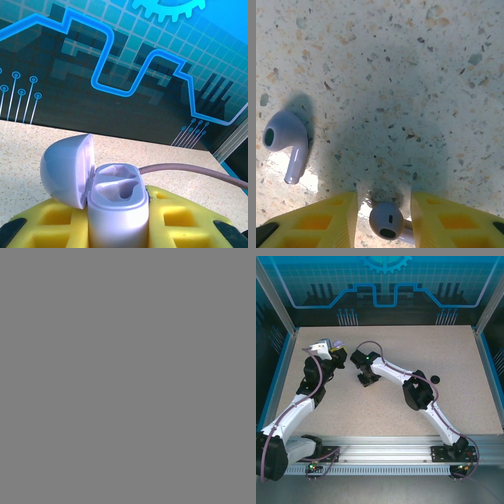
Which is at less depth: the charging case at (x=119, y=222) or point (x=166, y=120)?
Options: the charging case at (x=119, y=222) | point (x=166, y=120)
the charging case at (x=119, y=222)
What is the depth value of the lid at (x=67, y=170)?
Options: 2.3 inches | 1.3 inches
2.3 inches
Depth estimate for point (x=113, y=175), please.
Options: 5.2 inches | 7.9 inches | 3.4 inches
3.4 inches
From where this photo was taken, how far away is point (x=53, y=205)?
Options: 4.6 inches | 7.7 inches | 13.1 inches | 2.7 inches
2.7 inches
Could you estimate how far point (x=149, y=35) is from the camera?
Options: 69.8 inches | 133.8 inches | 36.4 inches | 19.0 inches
19.0 inches
